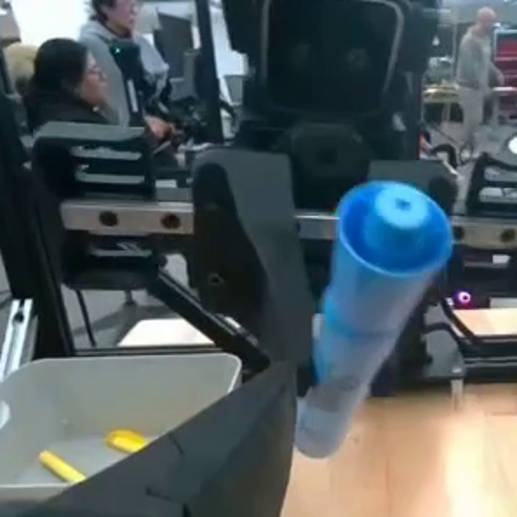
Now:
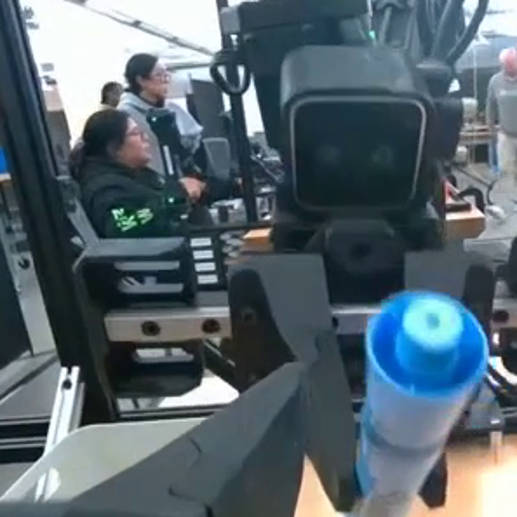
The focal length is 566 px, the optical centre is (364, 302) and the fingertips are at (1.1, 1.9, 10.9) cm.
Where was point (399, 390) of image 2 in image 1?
[366, 266]
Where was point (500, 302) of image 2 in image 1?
[457, 218]
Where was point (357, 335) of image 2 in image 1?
[320, 240]
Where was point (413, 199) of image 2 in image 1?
[382, 107]
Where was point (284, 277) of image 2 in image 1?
[250, 174]
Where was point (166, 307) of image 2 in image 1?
[124, 199]
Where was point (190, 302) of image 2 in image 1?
[150, 196]
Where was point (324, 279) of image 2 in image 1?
[290, 181]
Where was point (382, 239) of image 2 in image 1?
[349, 144]
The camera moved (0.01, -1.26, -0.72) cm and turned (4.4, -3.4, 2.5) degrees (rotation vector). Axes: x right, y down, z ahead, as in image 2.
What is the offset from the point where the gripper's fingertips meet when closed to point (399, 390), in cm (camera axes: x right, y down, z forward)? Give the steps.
In image 1: (366, 266)
Lens distortion: small
Without the rotation = (366, 266) rotated by (-4.4, 3.4, -2.5) degrees = (399, 309)
Parallax in y = 309 - 390 = -81 px
Pixels from centre = 309 - 302 = 7 px
Depth = (focal length × move down - pixels from centre × move ahead) / parallax = (566 × (-1.26) - 7 × (-0.72)) / (-81) = (-713.16 - (-5.04)) / (-81) = -708.12 / (-81) = 8.7 cm
Right of the camera = (x - centre x) × depth / focal length = (399 - 364) × 8.7 / 566 = 0.5 cm
Down from the camera = (y - centre y) × depth / focal length = (390 - 302) × 8.7 / 566 = 1.4 cm
From the fingertips = (right, down, depth) - fingertips = (0.5, 1.4, 8.7) - (1.1, 1.9, 10.9) = (-0.6, -0.5, -2.2) cm
Between the fingers? maybe
